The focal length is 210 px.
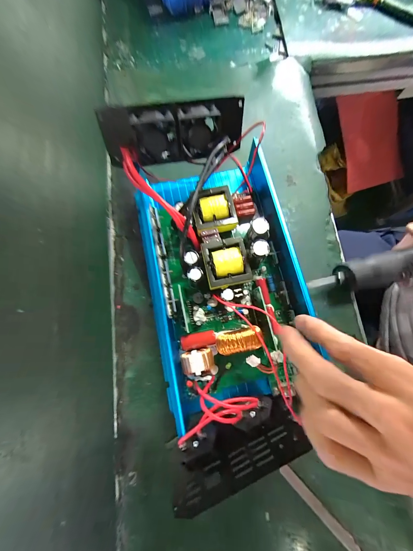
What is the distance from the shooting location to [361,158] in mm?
890

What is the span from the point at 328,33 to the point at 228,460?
1.956 feet

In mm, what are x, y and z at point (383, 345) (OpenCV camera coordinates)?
(282, 112, 333)

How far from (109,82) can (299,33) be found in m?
0.301

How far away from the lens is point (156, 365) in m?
0.227

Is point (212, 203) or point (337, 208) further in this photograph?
point (337, 208)

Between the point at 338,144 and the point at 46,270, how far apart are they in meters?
1.356

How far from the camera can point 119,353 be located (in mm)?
232

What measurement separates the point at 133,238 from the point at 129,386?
0.169 meters

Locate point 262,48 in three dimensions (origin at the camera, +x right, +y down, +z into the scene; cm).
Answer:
(8.8, -35.5, 32.7)

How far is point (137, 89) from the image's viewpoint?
1.014 feet

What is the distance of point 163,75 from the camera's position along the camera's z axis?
12.42 inches

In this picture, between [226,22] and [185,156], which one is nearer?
[185,156]

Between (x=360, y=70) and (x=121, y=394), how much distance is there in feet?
1.932

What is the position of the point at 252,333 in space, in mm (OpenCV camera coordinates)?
(40, 50, 182)

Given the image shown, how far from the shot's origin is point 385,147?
2.813 ft

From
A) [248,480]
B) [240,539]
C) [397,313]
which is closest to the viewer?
[248,480]

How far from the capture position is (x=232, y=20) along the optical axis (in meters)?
0.339

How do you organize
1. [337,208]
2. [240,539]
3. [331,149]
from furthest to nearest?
1. [337,208]
2. [331,149]
3. [240,539]

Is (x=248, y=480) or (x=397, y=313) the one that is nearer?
(x=248, y=480)

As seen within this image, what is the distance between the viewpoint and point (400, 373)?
0.122m

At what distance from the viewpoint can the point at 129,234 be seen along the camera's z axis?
25.9cm

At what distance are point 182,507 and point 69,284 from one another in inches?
43.64
